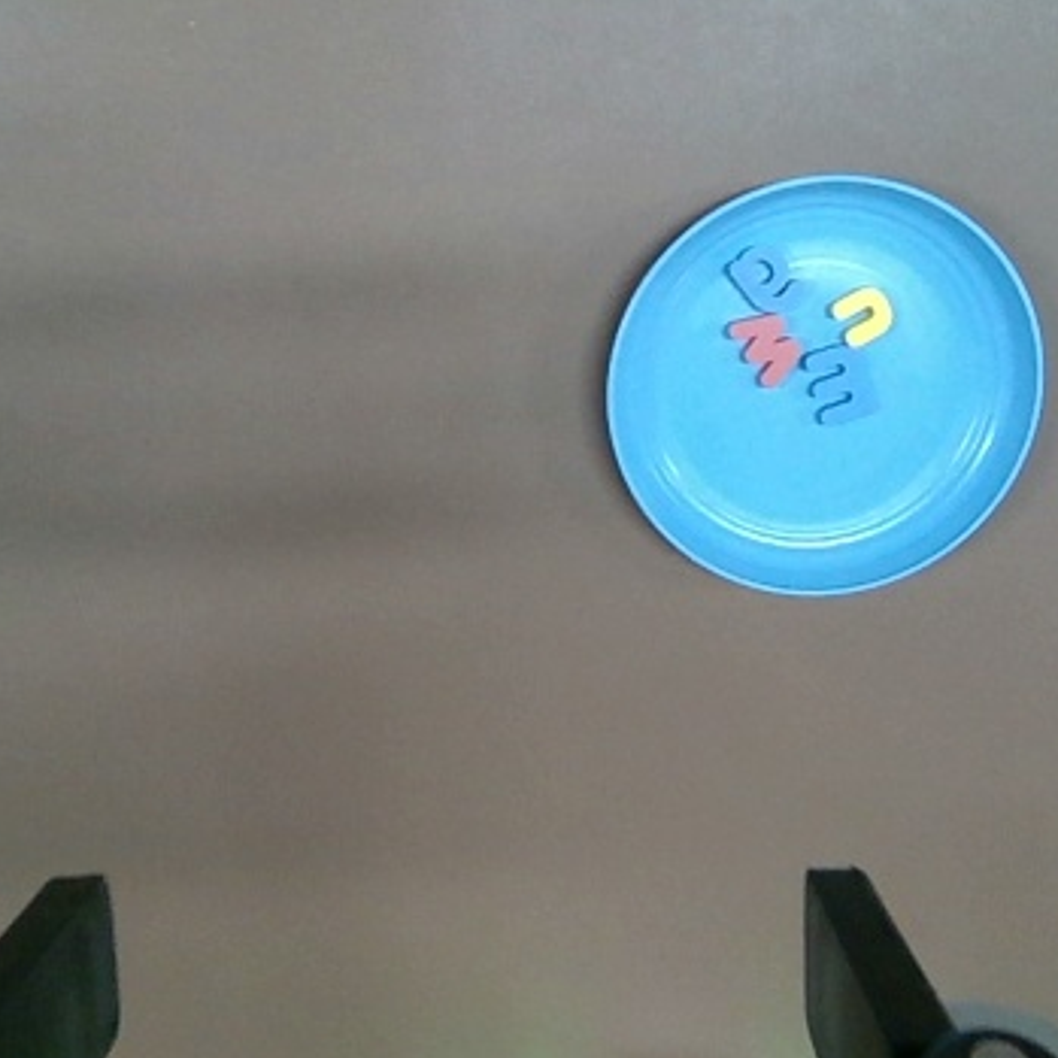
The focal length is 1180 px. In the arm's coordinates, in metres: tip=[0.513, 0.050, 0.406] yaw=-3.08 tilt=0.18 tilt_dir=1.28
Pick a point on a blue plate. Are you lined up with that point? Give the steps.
Blue plate: at (826, 368)
Going straight down, the gripper lands at: (562, 345)
Gap right in the image ≈ 0.124 m
Gap up in the image ≈ -0.010 m
Image right, in the arm's axes = (cos(yaw), sin(yaw)) = (cos(-3.08), sin(-3.08)) = (-0.998, -0.062)
Image up, in the arm's axes = (-sin(yaw), cos(yaw)) = (0.062, -0.998)
Move = gap right * image right + gap up * image up = 0.124 * (-0.998, -0.062) + (-0.010) * (0.062, -0.998) = (-0.124, 0.002) m
Goal = tip + move = (0.513, 0.050) + (-0.124, 0.002) = (0.389, 0.052) m
Length of the move = sqrt((-0.124)^2 + 0.002^2) = 0.124 m
Lined up (within 0.02 m)? 0.124 >= 0.02, so no
